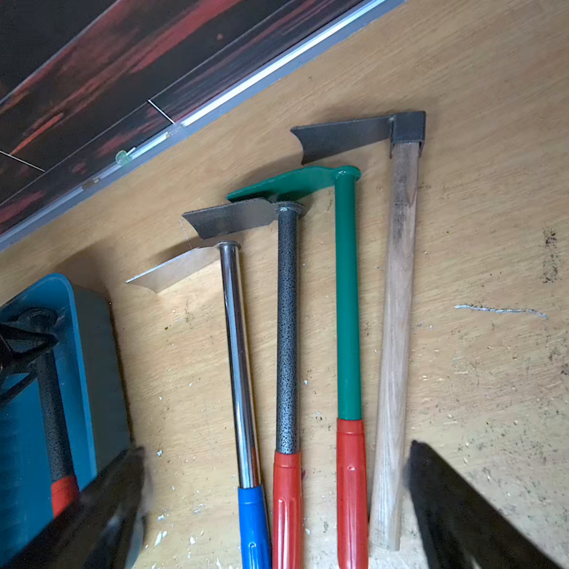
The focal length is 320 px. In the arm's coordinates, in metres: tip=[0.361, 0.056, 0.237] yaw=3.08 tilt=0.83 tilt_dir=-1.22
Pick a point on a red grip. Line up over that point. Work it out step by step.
Red grip: at (351, 435)
Where the gripper would land: (367, 408)
Offset right in the picture: about -0.013 m
Offset up in the picture: about -0.020 m
Picture right, in the arm's axes = (cos(yaw), sin(yaw)) = (cos(3.08), sin(3.08)) = (-0.998, 0.062)
Picture up, in the arm's axes = (-sin(yaw), cos(yaw)) = (-0.062, -0.998)
Move = offset right * picture right + offset up * picture up = -0.013 * (-0.998, 0.062) + (-0.020) * (-0.062, -0.998) = (0.014, 0.019) m
Goal = tip + move = (0.361, 0.056) + (0.014, 0.019) = (0.375, 0.075) m
Length of the move = sqrt(0.014^2 + 0.019^2) = 0.024 m
Lined up already (within 0.02 m)? 0.024 >= 0.02, so no
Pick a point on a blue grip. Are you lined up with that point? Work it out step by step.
Blue grip: at (253, 512)
Where the gripper would land: (367, 408)
Offset right in the picture: about -0.109 m
Offset up in the picture: about -0.090 m
Picture right, in the arm's axes = (cos(yaw), sin(yaw)) = (cos(3.08), sin(3.08)) = (-0.998, 0.062)
Picture up, in the arm's axes = (-sin(yaw), cos(yaw)) = (-0.062, -0.998)
Move = offset right * picture right + offset up * picture up = -0.109 * (-0.998, 0.062) + (-0.090) * (-0.062, -0.998) = (0.114, 0.083) m
Goal = tip + move = (0.361, 0.056) + (0.114, 0.083) = (0.475, 0.139) m
Length of the move = sqrt(0.114^2 + 0.083^2) = 0.141 m
Lined up (within 0.02 m)? 0.141 >= 0.02, so no
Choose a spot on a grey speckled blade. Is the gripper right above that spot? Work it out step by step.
Grey speckled blade: at (221, 220)
Where the gripper would land: (367, 408)
Offset right in the picture: about -0.135 m
Offset up in the picture: about 0.181 m
Picture right, in the arm's axes = (cos(yaw), sin(yaw)) = (cos(3.08), sin(3.08)) = (-0.998, 0.062)
Picture up, in the arm's axes = (-sin(yaw), cos(yaw)) = (-0.062, -0.998)
Move = offset right * picture right + offset up * picture up = -0.135 * (-0.998, 0.062) + 0.181 * (-0.062, -0.998) = (0.124, -0.189) m
Goal = tip + move = (0.361, 0.056) + (0.124, -0.189) = (0.485, -0.133) m
Length of the move = sqrt(0.124^2 + (-0.189)^2) = 0.226 m
Lined up (within 0.02 m)? 0.226 >= 0.02, so no
